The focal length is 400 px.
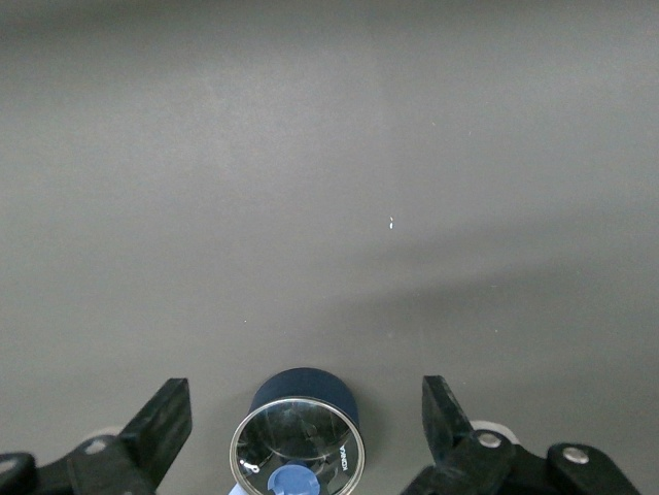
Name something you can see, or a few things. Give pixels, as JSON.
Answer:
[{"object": "small dark-blue saucepan", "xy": [299, 439]}]

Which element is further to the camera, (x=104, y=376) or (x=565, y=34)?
(x=104, y=376)

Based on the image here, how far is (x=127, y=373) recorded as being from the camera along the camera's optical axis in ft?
1.88

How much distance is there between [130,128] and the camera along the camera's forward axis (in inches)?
19.67

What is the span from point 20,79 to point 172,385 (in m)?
0.54

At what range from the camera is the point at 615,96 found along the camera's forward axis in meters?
0.49

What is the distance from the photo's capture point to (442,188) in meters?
0.51

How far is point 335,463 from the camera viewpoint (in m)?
0.49

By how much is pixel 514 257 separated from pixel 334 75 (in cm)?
33.0

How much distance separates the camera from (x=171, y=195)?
0.52 meters

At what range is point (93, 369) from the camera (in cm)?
57.1

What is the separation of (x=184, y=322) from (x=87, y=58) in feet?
1.16

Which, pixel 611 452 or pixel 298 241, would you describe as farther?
pixel 611 452

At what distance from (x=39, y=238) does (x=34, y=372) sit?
20.1 centimetres

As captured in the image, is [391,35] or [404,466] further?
[404,466]

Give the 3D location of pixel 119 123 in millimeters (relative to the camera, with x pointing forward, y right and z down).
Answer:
(498, -268, -162)

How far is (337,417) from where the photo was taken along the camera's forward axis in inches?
20.60

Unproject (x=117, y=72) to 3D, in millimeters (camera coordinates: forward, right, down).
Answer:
(486, -264, -220)
